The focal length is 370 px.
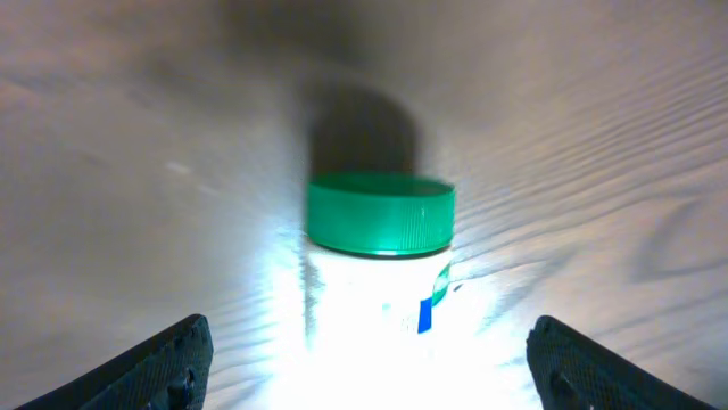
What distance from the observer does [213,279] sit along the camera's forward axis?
200mm

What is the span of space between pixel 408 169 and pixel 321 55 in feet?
0.239

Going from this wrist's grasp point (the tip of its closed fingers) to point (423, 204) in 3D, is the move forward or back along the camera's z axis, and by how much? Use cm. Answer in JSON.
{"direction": "forward", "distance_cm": 4.3}

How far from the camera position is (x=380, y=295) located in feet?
0.463

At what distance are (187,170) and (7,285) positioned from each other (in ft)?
0.363

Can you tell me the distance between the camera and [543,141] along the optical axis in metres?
0.205

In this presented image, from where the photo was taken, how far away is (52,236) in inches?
7.30

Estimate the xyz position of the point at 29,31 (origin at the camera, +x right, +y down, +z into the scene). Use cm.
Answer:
(-15.2, -7.8, 16.5)

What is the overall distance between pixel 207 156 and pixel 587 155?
20.8 centimetres

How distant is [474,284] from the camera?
0.219m

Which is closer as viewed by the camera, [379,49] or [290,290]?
[379,49]

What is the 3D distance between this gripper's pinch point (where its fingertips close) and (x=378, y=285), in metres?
0.045

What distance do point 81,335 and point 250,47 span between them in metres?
0.178

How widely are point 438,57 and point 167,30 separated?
13.1 cm

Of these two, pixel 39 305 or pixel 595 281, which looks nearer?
pixel 39 305

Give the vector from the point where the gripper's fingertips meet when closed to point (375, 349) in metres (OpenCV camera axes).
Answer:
(0.005, 0.024, 0.054)

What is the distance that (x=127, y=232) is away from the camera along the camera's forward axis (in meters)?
0.189

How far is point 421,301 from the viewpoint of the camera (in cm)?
14.7

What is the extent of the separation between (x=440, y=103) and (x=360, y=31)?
54 mm

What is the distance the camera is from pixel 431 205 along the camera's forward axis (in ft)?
0.463

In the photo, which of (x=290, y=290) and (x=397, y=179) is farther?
(x=290, y=290)

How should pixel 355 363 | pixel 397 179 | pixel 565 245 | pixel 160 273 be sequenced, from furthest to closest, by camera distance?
1. pixel 565 245
2. pixel 160 273
3. pixel 397 179
4. pixel 355 363

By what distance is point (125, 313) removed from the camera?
0.199 m

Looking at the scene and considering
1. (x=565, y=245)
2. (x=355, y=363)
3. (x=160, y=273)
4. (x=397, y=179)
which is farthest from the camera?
(x=565, y=245)

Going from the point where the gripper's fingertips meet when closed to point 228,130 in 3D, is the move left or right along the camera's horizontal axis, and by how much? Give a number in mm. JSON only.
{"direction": "left", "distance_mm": 68}

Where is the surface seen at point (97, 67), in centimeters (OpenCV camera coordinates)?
(-12.6, -6.5, 17.1)

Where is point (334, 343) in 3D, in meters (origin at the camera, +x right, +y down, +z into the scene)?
(-0.013, 0.058, 0.155)
